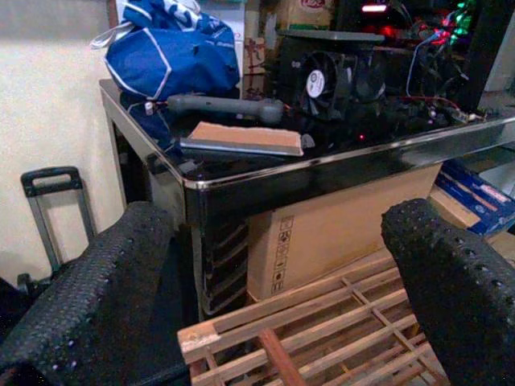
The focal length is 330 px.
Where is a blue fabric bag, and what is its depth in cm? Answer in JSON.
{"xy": [175, 50], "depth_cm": 64.4}
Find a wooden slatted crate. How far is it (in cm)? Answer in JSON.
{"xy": [335, 330], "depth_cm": 47.5}
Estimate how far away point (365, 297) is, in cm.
55.1
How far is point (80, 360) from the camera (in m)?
0.06
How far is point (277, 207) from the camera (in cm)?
44.0
